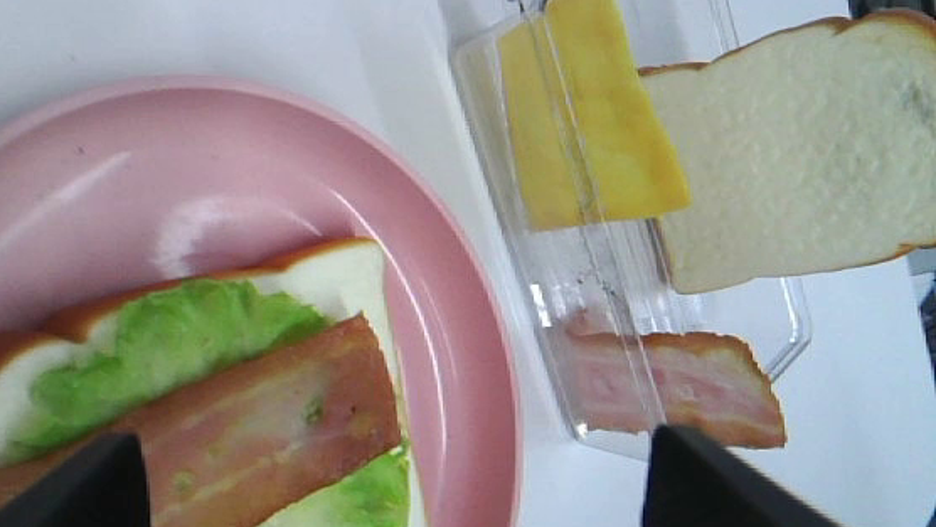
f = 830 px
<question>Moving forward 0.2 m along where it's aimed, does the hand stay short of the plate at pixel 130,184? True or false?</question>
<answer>false</answer>
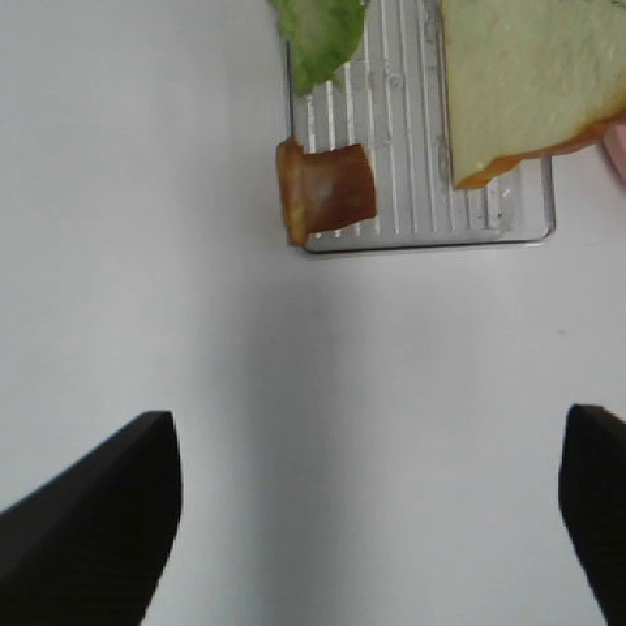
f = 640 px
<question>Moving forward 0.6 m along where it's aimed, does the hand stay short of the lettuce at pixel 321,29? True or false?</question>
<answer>false</answer>
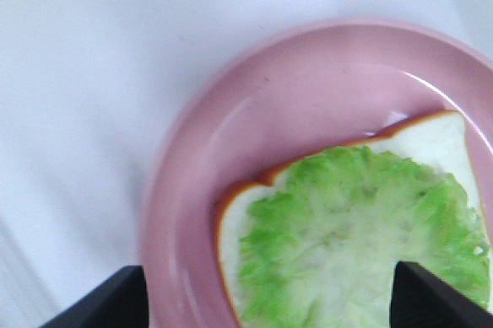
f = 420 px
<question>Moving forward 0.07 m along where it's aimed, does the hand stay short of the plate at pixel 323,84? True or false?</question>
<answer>true</answer>
